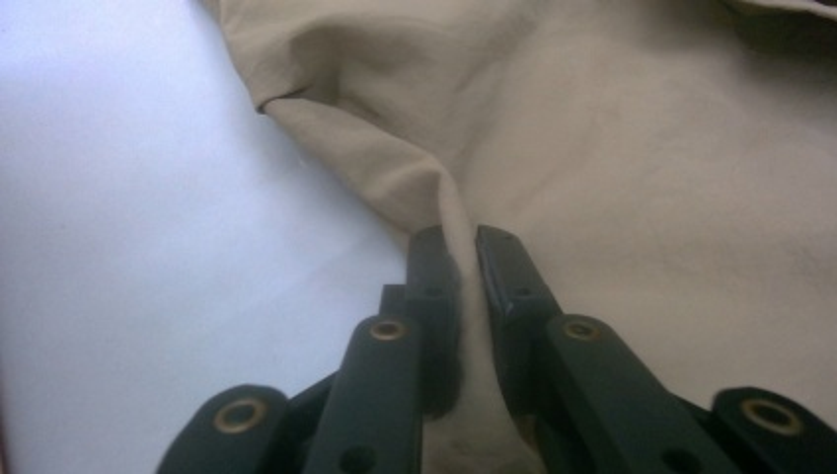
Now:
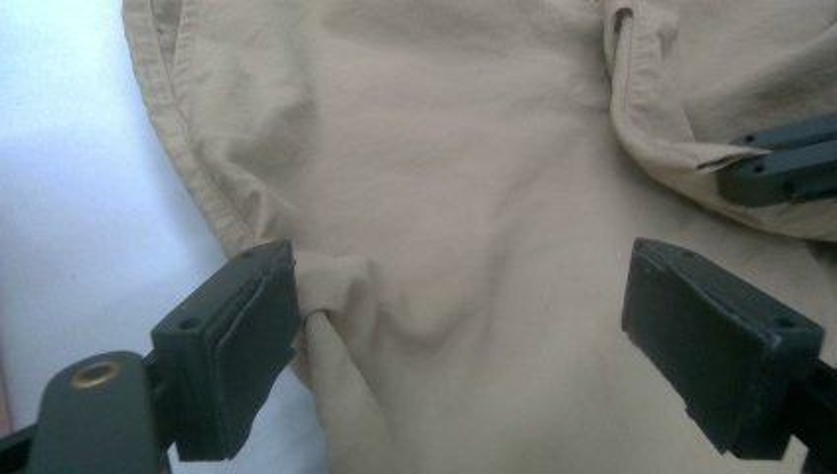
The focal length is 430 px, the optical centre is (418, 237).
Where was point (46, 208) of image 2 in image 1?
[41, 151]
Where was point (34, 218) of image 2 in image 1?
[29, 163]
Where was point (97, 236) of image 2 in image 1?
[96, 181]
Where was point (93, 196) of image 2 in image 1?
[91, 136]
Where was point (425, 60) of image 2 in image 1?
out of view
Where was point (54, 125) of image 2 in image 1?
[47, 57]
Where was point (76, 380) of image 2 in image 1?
on the gripper
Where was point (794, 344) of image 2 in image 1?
on the gripper
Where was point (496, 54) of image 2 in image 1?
out of view
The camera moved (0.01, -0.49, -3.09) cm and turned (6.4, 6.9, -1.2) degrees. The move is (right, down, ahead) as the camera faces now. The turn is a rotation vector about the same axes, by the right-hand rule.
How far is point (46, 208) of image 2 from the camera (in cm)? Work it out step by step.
Same point in image 1: (41, 151)
Lens distortion: small
Corrected for the turn = (41, 151) rotated by (-6.4, -6.9, 1.2) degrees = (-52, 183)
Disparity in x = -52 - 46 = -98 px
Pixels from centre = -52 - 418 = -470 px
Depth = (focal length · move right - pixels from centre · move ahead) / disparity = (430 · 0.01 - (-470) · (-3.09)) / (-98) = (4.3 - 1452.3) / (-98) = -1448 / (-98) = 14.8 cm
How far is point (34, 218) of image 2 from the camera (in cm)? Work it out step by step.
Same point in image 1: (29, 163)
Lens distortion: small
Corrected for the turn = (29, 163) rotated by (-6.4, -6.9, 1.2) degrees = (-68, 196)
Disparity in x = -68 - 34 = -102 px
Pixels from centre = -68 - 418 = -486 px
Depth = (focal length · move right - pixels from centre · move ahead) / disparity = (430 · 0.01 - (-486) · (-3.09)) / (-102) = (4.3 - 1501.74) / (-102) = -1497.44 / (-102) = 14.7 cm
